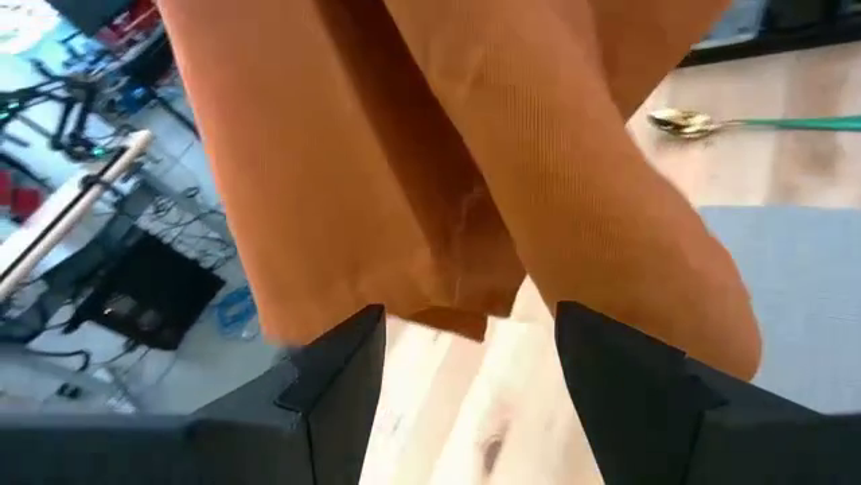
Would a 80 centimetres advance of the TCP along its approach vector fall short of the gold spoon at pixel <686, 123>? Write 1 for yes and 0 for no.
0
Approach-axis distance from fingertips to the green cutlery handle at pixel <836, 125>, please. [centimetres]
Roughly 25.8 centimetres.
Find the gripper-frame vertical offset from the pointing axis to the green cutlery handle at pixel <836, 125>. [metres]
Up by 0.029 metres.
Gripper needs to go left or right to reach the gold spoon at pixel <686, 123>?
Right.
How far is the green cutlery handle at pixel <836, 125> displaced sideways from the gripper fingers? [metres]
Right by 0.307 metres.
